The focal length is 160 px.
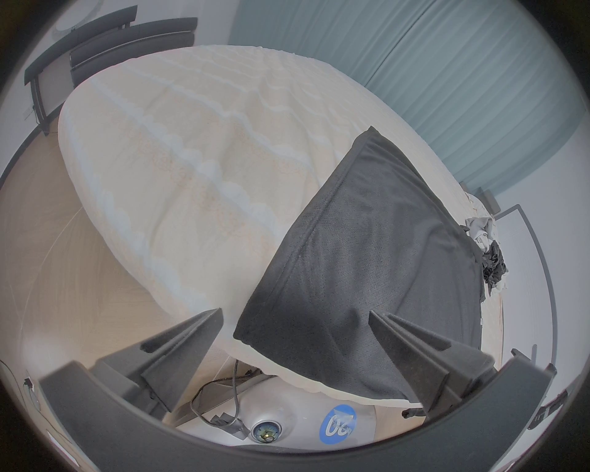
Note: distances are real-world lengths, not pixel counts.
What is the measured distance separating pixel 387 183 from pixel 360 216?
0.11 m

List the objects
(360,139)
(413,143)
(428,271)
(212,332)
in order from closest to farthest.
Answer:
(212,332) < (428,271) < (360,139) < (413,143)

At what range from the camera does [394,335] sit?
2.37 inches

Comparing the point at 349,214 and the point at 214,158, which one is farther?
the point at 349,214

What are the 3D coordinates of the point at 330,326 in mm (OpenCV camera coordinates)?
(25, 64, 101)

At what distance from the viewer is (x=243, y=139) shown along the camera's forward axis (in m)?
0.14

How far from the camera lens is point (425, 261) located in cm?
18.4

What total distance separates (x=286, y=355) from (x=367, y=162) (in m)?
0.25

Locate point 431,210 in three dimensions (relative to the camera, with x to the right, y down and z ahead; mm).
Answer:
(277, -50, 257)

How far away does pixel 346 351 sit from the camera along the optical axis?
9.8cm

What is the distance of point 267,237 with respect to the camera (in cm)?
11.2

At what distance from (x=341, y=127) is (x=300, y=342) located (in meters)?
0.31

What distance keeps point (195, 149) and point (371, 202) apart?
19.0 cm

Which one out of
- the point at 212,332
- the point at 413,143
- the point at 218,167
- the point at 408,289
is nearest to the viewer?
the point at 212,332

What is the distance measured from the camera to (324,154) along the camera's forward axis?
0.587 feet

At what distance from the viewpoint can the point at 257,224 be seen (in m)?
0.11

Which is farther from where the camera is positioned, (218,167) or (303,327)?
(218,167)

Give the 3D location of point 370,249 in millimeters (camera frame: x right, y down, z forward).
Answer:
(72, 14, 143)

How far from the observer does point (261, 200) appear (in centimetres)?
12.0

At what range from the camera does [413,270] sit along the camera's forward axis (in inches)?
6.43

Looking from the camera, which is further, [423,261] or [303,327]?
[423,261]

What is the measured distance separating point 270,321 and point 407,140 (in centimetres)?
71.9
